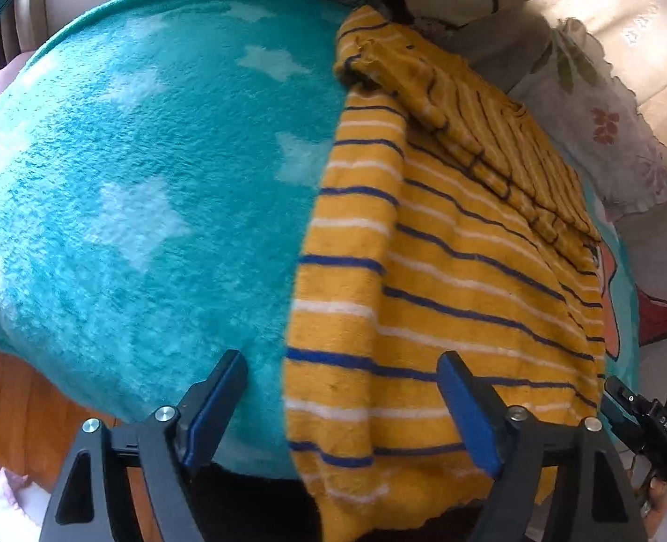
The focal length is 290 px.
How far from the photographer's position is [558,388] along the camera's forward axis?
167 mm

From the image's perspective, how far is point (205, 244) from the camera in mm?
126

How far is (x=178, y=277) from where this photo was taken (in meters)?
0.116

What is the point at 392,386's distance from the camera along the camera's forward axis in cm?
12.6

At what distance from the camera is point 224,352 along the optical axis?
10.9 cm

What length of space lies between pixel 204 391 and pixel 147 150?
0.132 m

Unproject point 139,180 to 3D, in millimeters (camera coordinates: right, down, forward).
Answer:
(-102, -48, 121)

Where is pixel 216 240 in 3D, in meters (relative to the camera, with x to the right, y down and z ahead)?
(-0.055, -0.015, 0.128)

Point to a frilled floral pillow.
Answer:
[599, 117]

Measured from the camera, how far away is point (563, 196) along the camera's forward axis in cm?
27.1

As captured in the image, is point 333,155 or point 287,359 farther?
point 333,155

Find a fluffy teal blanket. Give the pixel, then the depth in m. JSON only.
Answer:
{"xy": [150, 187], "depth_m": 0.123}

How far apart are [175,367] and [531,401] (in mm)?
216

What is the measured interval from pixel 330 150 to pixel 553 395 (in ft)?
0.809

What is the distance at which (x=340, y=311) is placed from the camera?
0.373 ft

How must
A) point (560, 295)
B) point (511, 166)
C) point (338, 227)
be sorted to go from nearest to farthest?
point (338, 227)
point (560, 295)
point (511, 166)

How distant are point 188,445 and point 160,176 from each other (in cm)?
12.8

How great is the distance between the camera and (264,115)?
16.2 cm

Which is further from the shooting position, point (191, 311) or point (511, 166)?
point (511, 166)
